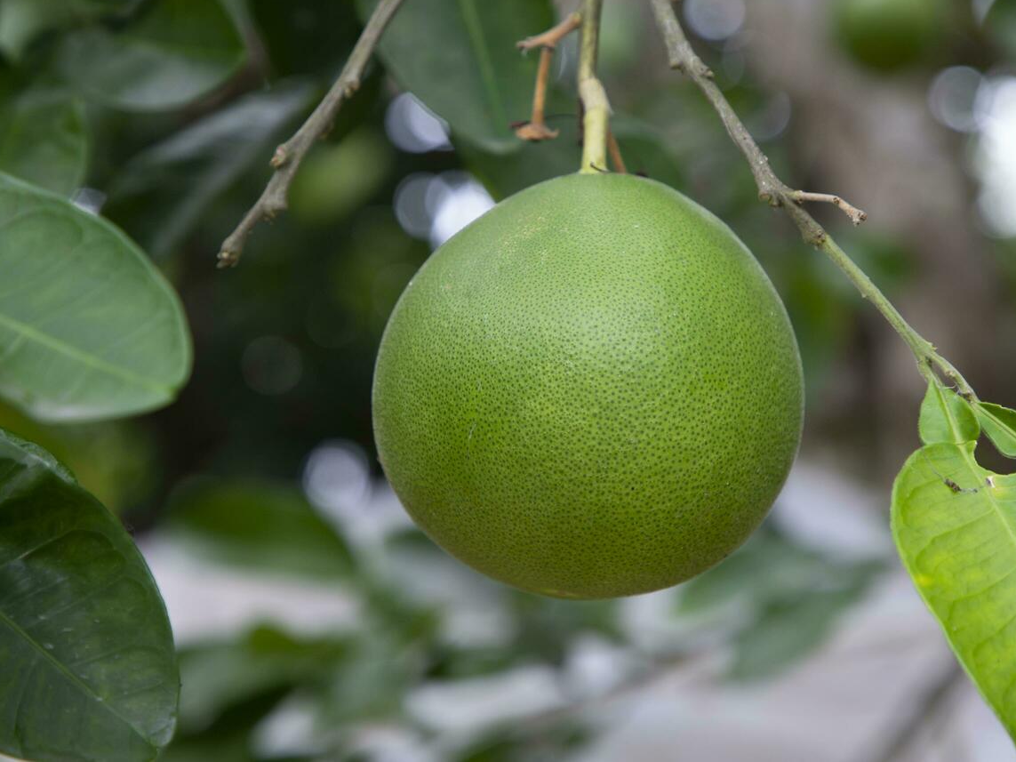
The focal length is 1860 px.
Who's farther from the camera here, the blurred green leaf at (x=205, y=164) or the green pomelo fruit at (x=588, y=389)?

The blurred green leaf.

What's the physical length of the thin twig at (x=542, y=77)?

1.8 inches.

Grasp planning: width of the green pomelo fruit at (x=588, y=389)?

5.1 inches.

